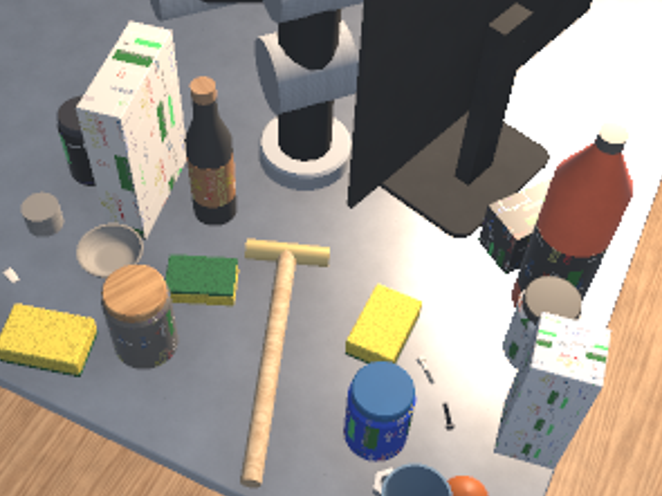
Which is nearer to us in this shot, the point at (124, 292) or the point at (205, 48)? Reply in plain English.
That's the point at (124, 292).
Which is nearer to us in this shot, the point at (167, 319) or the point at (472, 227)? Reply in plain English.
That's the point at (167, 319).
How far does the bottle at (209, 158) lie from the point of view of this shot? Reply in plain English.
Around 116.6cm.
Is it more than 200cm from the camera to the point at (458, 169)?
nope
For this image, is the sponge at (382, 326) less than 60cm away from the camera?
nope
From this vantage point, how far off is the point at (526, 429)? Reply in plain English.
Estimated at 102.8cm.
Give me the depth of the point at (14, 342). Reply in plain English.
It's 111.9cm away.
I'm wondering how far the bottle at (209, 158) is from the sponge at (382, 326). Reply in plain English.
It comes to 29.9cm.
